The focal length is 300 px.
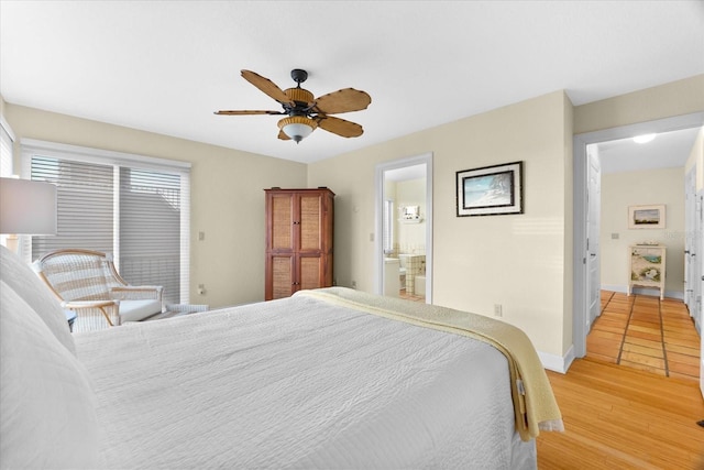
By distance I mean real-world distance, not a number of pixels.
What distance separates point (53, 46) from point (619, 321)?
6.59 m

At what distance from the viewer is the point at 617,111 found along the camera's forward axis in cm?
278

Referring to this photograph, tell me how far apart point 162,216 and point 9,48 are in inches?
83.4

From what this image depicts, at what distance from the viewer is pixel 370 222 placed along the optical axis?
14.8 feet

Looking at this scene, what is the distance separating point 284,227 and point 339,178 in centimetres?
119

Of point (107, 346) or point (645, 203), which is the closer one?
point (107, 346)

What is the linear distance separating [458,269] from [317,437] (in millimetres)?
2995

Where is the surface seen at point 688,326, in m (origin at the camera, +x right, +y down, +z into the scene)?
(4.32, 1.17, 3.91)

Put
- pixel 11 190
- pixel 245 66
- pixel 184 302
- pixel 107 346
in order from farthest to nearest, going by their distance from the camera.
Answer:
pixel 184 302 → pixel 245 66 → pixel 11 190 → pixel 107 346

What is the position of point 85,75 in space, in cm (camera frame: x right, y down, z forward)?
(-220, -132, 251)

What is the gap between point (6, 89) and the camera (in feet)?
9.03

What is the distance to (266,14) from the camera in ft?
6.02

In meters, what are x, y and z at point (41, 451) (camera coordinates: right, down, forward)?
(-0.46, 0.32, 0.45)

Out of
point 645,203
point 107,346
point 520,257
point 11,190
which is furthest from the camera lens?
point 645,203

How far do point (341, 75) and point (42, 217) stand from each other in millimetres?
2286

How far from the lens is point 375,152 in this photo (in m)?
4.38

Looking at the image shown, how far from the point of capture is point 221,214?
445 centimetres

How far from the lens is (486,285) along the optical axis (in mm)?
3193

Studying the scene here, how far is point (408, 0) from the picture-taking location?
171 cm

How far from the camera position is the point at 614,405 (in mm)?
2158

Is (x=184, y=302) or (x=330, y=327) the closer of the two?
(x=330, y=327)

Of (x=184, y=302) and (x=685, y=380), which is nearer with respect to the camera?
(x=685, y=380)

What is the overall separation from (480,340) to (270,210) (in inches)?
147
